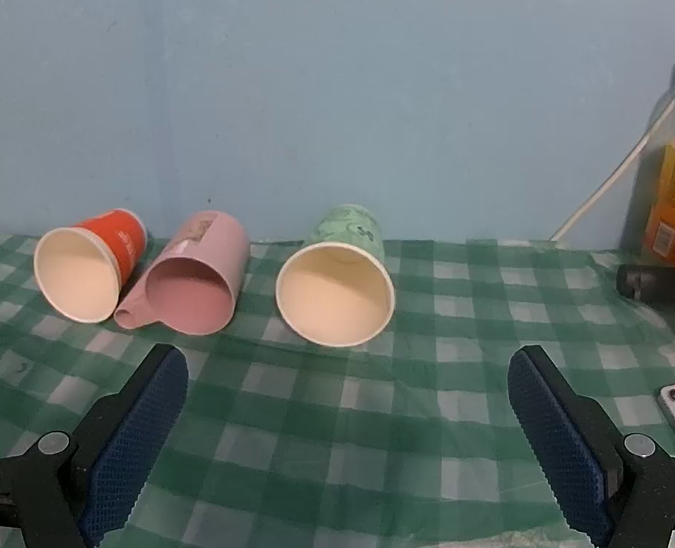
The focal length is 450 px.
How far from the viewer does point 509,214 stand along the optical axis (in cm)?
45.7

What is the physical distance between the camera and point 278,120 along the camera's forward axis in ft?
1.365

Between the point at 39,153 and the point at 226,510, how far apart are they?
45.1cm

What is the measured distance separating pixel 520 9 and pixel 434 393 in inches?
13.54

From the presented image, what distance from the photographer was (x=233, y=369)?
32.5 centimetres

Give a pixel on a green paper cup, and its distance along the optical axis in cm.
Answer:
(337, 281), 35.6 cm

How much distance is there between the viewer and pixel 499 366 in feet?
1.064

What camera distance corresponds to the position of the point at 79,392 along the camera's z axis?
11.39 inches

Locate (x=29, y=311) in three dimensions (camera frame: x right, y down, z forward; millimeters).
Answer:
(-296, 43, 362)

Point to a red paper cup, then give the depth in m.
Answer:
[88,269], 0.386 m

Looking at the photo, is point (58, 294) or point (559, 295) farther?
point (559, 295)

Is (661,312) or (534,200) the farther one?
(534,200)

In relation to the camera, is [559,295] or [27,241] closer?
[559,295]

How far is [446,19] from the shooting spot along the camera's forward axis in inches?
13.93

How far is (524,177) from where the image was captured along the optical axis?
43.2 centimetres

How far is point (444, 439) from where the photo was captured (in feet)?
0.889

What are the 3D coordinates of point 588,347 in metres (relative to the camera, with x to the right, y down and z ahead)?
(0.207, 0.066, 0.332)

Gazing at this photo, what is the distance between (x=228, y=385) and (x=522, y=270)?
12.03 inches

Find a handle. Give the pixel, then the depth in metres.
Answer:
(135, 309), 0.345 metres

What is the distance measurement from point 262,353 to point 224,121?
231 millimetres
